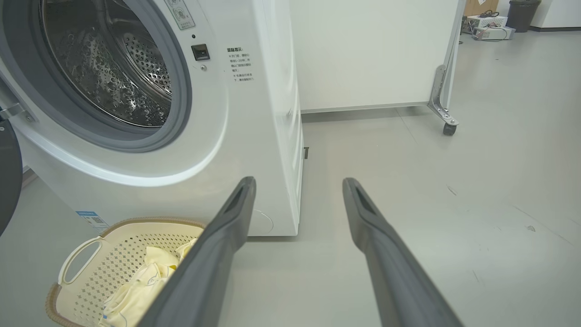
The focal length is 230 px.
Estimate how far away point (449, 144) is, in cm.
79.5
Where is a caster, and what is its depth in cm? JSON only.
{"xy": [448, 127], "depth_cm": 82.6}
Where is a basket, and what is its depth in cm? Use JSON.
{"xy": [77, 295], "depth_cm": 40.0}
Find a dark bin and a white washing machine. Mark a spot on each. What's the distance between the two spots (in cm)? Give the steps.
Dark bin: at (521, 23), depth ≈ 200.9 cm
White washing machine: at (150, 81), depth ≈ 60.7 cm
Offset in the image plane ≈ 280.0 cm
Depth offset = 200.9 - 60.7 = 140.2 cm
Distance = √(offset in the image plane² + depth offset²) = √(280.0² + 140.2²) = 313.1 cm
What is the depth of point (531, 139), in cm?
77.0
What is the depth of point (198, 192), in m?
0.456
